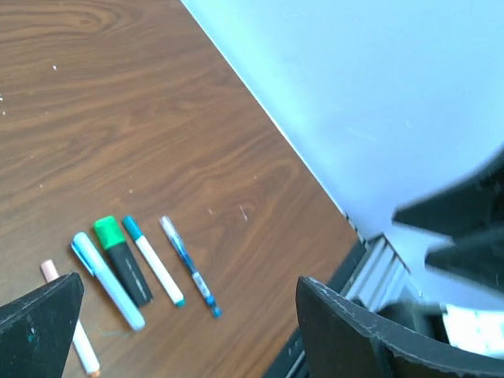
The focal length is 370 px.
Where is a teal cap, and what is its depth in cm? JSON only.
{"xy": [129, 222], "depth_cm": 43.5}
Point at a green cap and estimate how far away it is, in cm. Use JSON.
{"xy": [108, 230], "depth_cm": 40.7}
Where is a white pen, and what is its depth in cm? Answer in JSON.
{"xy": [156, 265], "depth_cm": 43.1}
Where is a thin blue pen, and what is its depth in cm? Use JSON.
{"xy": [166, 224], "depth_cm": 46.7}
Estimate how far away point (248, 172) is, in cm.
60.8
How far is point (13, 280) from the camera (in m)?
0.349
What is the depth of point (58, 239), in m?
0.389
